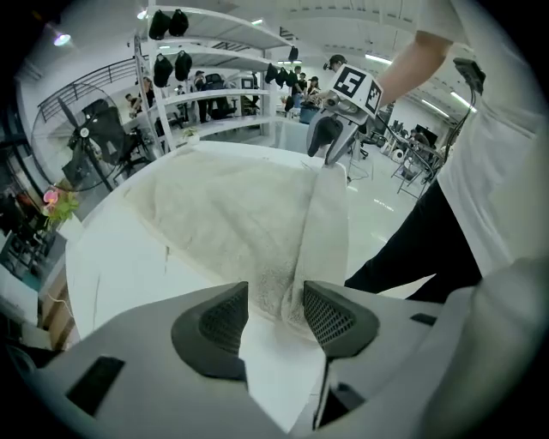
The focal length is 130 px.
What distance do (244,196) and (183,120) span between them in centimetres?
282.5

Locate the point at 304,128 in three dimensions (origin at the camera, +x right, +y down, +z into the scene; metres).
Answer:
(0.340, -1.062, 1.315)

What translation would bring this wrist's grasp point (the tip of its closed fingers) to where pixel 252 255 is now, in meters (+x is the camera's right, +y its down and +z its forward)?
(-0.038, -0.005, 0.059)

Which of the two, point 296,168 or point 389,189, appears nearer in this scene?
point 296,168

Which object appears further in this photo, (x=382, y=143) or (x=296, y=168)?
(x=382, y=143)

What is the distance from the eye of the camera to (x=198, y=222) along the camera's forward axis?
204 millimetres

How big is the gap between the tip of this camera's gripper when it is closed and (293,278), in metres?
0.045

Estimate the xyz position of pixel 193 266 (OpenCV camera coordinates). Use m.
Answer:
(-0.111, 0.065, 0.154)

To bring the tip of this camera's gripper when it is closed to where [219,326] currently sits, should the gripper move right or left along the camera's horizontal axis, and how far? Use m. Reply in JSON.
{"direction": "left", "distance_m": 0.044}

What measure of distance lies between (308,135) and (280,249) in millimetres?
259

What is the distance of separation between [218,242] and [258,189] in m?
0.139

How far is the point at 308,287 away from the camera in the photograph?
0.106m

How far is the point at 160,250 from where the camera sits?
163mm

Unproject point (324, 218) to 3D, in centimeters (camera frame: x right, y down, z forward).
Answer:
(7.6, -0.1, 19.0)

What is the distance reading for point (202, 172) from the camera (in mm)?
315

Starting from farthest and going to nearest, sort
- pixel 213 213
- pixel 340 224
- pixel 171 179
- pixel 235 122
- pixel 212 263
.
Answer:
pixel 235 122 > pixel 171 179 > pixel 213 213 > pixel 340 224 > pixel 212 263

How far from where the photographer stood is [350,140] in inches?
8.39

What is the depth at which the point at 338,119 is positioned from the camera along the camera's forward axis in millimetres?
211

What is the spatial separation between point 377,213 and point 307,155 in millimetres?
1518

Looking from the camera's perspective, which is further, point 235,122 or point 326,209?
point 235,122

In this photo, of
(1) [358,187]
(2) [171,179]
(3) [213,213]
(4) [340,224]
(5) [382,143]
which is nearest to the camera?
(4) [340,224]

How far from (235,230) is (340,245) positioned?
15.5cm

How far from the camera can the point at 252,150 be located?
0.419 metres

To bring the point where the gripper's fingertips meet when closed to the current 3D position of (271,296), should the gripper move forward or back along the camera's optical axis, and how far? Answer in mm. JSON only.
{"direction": "forward", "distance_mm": 24}

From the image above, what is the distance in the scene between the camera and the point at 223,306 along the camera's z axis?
0.237ft

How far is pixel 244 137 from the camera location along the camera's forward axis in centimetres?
217.2

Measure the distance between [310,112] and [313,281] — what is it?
176.7 cm
